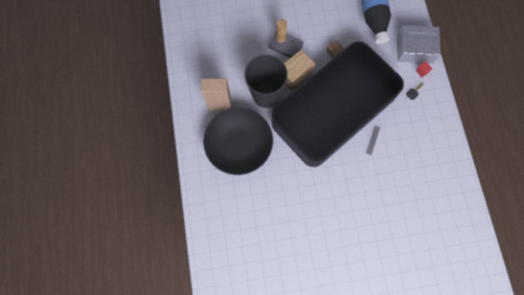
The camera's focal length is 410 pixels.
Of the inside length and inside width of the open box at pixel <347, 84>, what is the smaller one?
5.6 inches
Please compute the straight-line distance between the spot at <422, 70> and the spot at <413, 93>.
2.1 inches
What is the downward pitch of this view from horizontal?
75 degrees
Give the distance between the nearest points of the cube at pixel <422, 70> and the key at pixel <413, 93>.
0.5 inches
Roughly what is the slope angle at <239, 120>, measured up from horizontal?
42 degrees
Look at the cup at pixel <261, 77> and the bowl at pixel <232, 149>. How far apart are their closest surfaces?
0.9 inches
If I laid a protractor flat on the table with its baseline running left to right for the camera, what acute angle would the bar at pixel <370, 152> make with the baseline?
70 degrees
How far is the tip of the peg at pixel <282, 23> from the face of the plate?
2.5 inches
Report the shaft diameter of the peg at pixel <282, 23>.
0.9 inches
